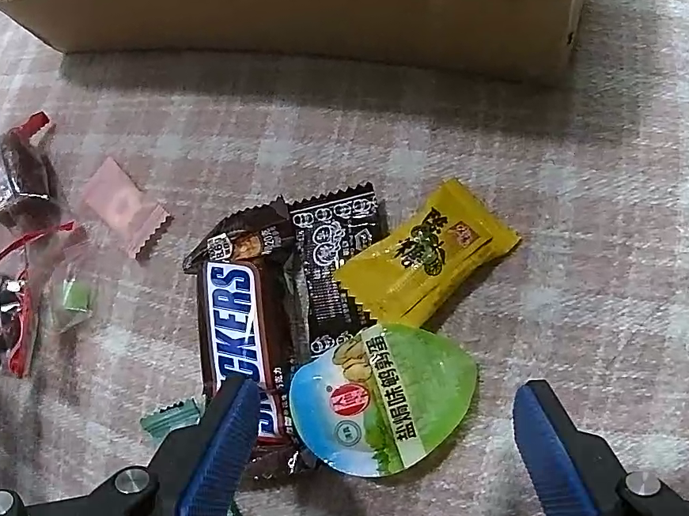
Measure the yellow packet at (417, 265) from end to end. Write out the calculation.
Actual size ~ 4.6 cm
Edge pixels: (365, 309), (486, 208)
Size in pixels = sqrt((486 - 365)**2 + (309 - 208)**2) = 158 px
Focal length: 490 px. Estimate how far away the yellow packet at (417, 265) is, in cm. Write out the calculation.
Distance from the camera = focal length * actual size / size in pixels = 490 * 4.6 / 158 = 14.3 cm
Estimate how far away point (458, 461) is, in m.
0.132
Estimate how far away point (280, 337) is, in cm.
13.7
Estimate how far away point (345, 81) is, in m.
0.165
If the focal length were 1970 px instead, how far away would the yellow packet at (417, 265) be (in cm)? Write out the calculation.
Distance from the camera = focal length * actual size / size in pixels = 1970 * 4.6 / 158 = 57.4 cm
